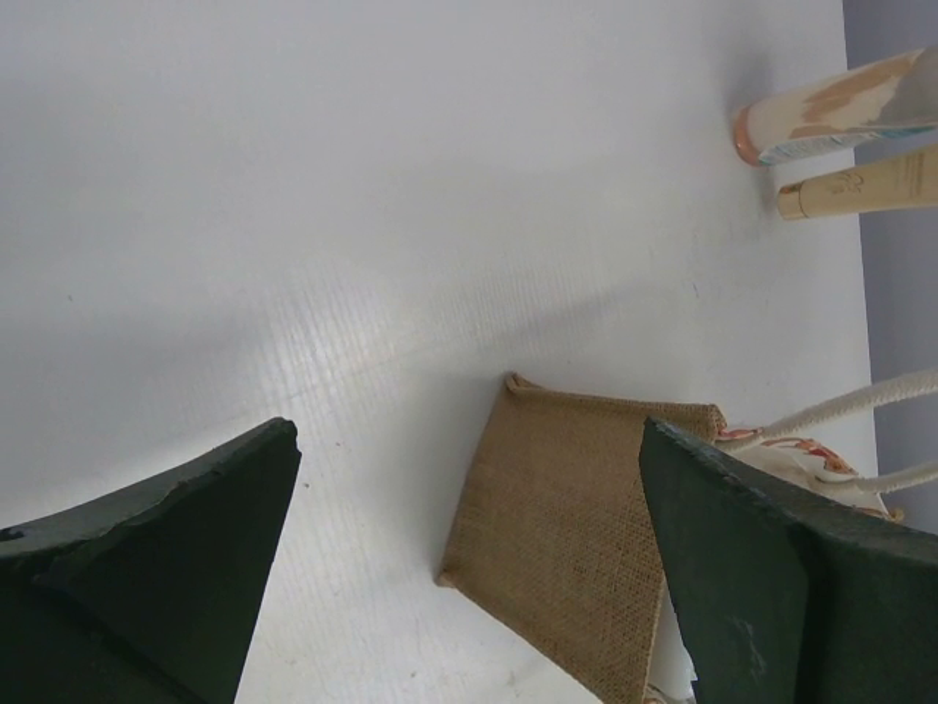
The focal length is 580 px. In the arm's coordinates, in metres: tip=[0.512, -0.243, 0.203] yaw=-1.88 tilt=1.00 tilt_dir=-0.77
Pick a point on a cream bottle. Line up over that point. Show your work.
Cream bottle: pixel (884, 99)
Spot straight below the gripper: (282, 386)
Error right in the image: about 0.377 m
Error up in the image: about 0.193 m
Image right, in the arm's axes = (cos(yaw), sin(yaw)) = (cos(-1.88), sin(-1.88)) = (-0.304, -0.953)
Image up, in the arm's axes = (-sin(yaw), cos(yaw)) = (0.953, -0.304)
Move = error right * image right + error up * image up = 0.377 * (-0.304, -0.953) + 0.193 * (0.953, -0.304) = (0.069, -0.418) m
New position = tip + move = (0.512, -0.243) + (0.069, -0.418) = (0.581, -0.661) m
Length of the move = sqrt(0.069^2 + (-0.418)^2) = 0.424 m
Lined up before moving (within 0.02 m)? 0.424 >= 0.02, so no
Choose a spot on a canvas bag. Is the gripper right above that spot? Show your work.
Canvas bag: pixel (551, 549)
Spot straight below the gripper: (282, 386)
Error right in the image: about 0.111 m
Error up in the image: about -0.082 m
Image right, in the arm's axes = (cos(yaw), sin(yaw)) = (cos(-1.88), sin(-1.88)) = (-0.304, -0.953)
Image up, in the arm's axes = (-sin(yaw), cos(yaw)) = (0.953, -0.304)
Move = error right * image right + error up * image up = 0.111 * (-0.304, -0.953) + (-0.082) * (0.953, -0.304) = (-0.112, -0.081) m
New position = tip + move = (0.512, -0.243) + (-0.112, -0.081) = (0.400, -0.324) m
Length of the move = sqrt((-0.112)^2 + (-0.081)^2) = 0.138 m
Lined up (within 0.02 m)? 0.138 >= 0.02, so no
